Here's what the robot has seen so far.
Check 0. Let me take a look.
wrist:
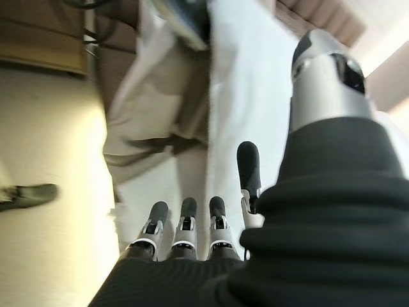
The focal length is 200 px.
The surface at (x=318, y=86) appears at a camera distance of 6.1 cm.
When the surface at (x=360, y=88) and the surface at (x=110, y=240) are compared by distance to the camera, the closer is the surface at (x=360, y=88).
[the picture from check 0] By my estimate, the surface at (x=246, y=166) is 11.9 cm from the camera.
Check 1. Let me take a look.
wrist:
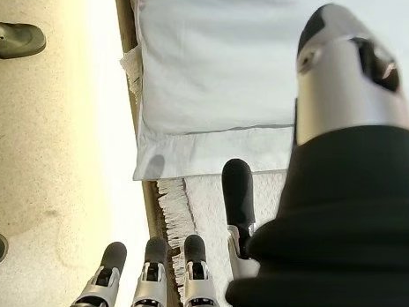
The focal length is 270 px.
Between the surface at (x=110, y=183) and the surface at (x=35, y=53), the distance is 30.3 cm.
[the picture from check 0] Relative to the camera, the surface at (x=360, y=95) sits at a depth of 5.6 cm.
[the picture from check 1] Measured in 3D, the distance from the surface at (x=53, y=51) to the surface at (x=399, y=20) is 55.9 cm.
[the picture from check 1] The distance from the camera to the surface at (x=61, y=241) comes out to 45.7 cm.
